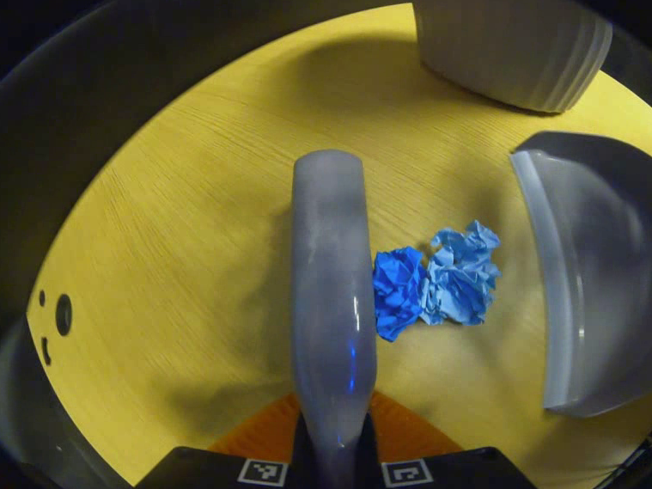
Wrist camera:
How far away from the viewer does the table at pixel (191, 238) sit? A rough figure will do.
Answer:
about 20 centimetres
How far away from the viewer does point (530, 345) sit? A rough figure will do.
Answer:
about 13 centimetres
How far away from the viewer does point (488, 410) sit? A rough figure will do.
Answer:
about 12 centimetres
How far away from the viewer does the grey broom at pixel (332, 281) sit? A rough figure will do.
Answer:
about 11 centimetres
How far away from the viewer does point (176, 213) sit? A rough figure will do.
Answer:
about 21 centimetres
How far away from the viewer does point (301, 140) sit? A rough figure will do.
Answer:
about 21 centimetres
How do point (324, 180) and point (365, 91) compare, which is closer to the camera?
Answer:
point (324, 180)
Measure the table at pixel (191, 238) to the grey broom at pixel (332, 281), straight line. A rough figure will do.
Answer:
about 14 centimetres
